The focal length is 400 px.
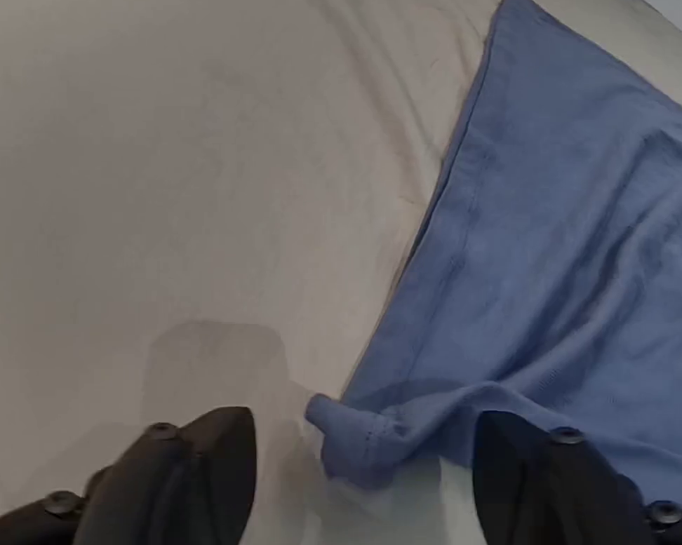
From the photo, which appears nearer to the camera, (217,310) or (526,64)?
(217,310)

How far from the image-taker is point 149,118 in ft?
0.612

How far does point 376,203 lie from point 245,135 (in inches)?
2.97

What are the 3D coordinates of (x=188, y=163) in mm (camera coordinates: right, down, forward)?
(-74, -51, 180)

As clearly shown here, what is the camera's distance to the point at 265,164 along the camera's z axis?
186 mm

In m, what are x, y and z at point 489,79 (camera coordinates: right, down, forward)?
(0.109, -0.142, 0.258)

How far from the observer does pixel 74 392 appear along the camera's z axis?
0.130 m

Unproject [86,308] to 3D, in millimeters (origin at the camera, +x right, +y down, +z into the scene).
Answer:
(-105, 17, 144)

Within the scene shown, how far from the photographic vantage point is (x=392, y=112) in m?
0.219

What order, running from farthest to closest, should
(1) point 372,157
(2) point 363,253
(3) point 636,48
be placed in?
(3) point 636,48, (1) point 372,157, (2) point 363,253

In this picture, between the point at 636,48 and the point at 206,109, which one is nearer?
the point at 206,109

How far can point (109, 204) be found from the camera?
164 millimetres

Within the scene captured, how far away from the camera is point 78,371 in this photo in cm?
13.4

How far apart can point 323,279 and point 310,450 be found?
69 mm

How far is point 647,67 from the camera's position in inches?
16.47

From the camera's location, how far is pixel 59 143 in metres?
0.173

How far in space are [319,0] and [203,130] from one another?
172 mm

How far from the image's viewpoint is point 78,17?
216 mm

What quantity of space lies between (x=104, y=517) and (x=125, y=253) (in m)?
0.128

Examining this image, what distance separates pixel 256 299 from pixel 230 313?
0.039ft

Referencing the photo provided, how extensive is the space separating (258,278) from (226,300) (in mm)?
16

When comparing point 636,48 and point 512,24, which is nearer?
point 512,24

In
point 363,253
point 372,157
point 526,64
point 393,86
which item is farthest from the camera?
point 526,64
